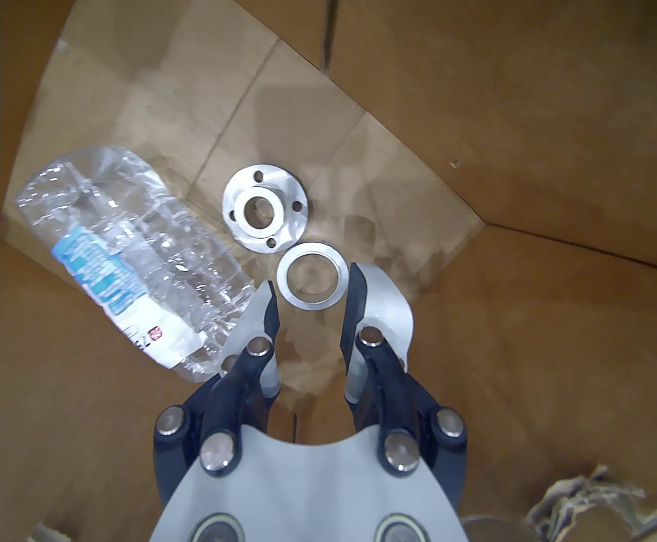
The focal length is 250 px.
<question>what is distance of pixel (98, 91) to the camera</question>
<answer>142 mm</answer>
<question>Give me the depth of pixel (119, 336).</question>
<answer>179 mm</answer>
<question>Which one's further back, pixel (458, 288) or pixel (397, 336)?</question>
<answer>pixel (458, 288)</answer>
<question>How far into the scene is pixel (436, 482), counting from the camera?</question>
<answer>53 mm</answer>
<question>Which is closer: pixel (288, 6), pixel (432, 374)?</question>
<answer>pixel (288, 6)</answer>
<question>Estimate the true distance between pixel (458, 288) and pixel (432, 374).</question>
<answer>57 mm</answer>
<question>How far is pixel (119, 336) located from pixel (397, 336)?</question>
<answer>198 mm</answer>
